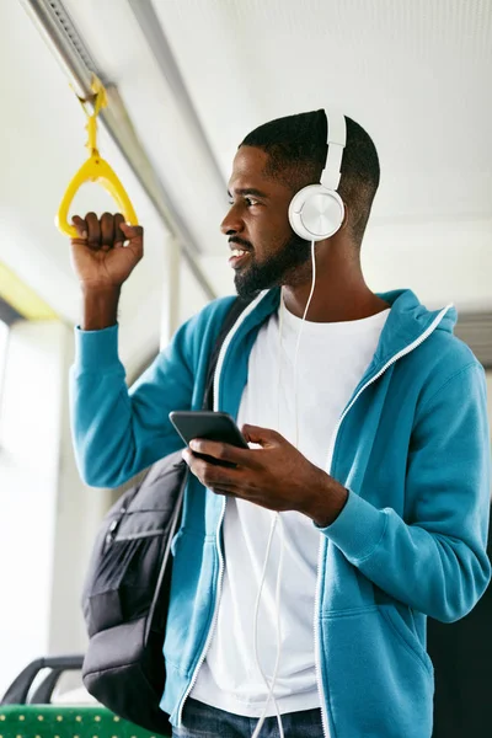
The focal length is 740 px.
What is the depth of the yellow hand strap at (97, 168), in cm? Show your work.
Endpoints: (93, 76), (129, 225)
Physical size ≈ 29.8 cm
Size in the image = √((129 − 93)² + (225 − 76)²) = 153 px
Distance = focal length × physical size / size in the image = 740 × 29.8 / 153 = 144.1 cm
